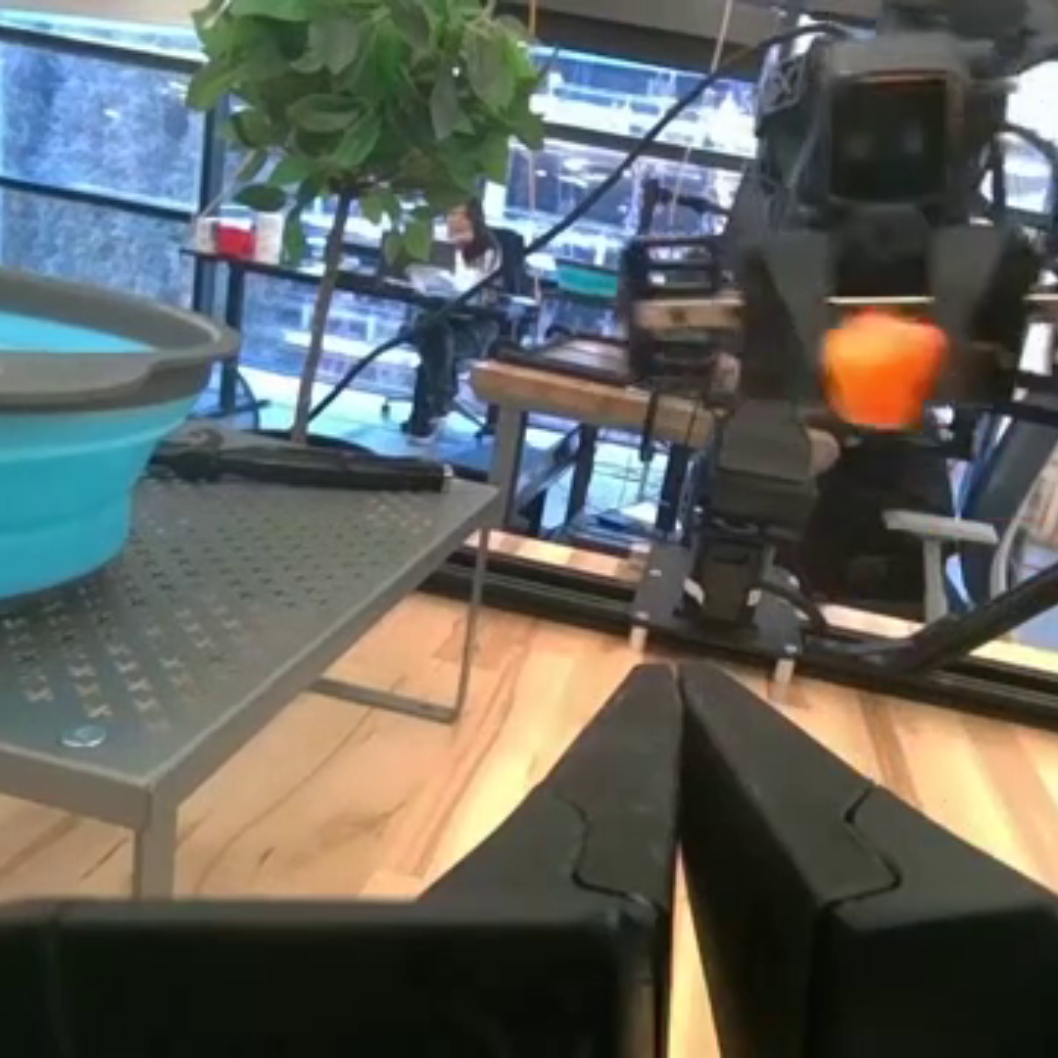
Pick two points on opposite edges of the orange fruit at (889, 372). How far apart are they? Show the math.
Actual size ≈ 3.2 cm
Edge pixels: (820, 359), (935, 382)
Size in the image = √((935 − 820)² + (382 − 359)²) = 117 px
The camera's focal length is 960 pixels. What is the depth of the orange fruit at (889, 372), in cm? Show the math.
Distance = focal length × actual size / size in the image = 960 × 3.2 / 117 = 26.3 cm
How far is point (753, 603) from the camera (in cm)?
69.2
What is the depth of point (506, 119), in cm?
57.4
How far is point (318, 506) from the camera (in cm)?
42.0
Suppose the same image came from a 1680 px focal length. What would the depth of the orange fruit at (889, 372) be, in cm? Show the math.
Distance = focal length × actual size / size in the image = 1680 × 3.2 / 117 = 45.9 cm
